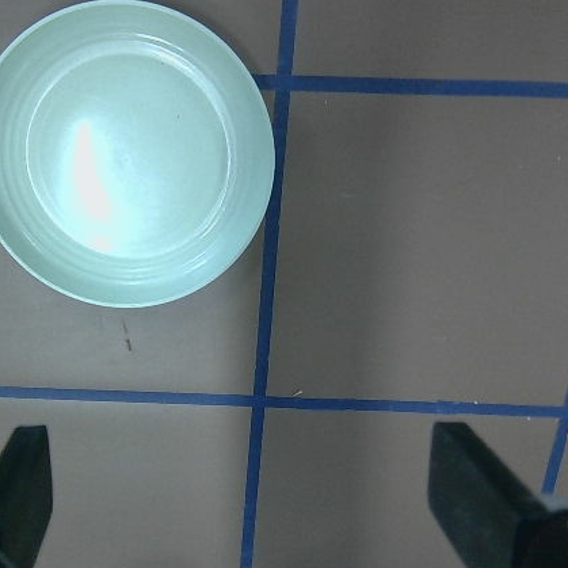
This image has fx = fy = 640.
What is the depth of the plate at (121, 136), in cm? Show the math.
True size ≈ 19.5 cm
Edges: (122, 0), (122, 307)
Size in pixels = 307 - 0 = 307 px
Depth = focal length * true size / size in pixels = 640 * 19.5 / 307 = 40.7 cm
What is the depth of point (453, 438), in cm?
13.3
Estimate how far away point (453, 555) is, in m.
0.533
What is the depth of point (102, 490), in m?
0.520
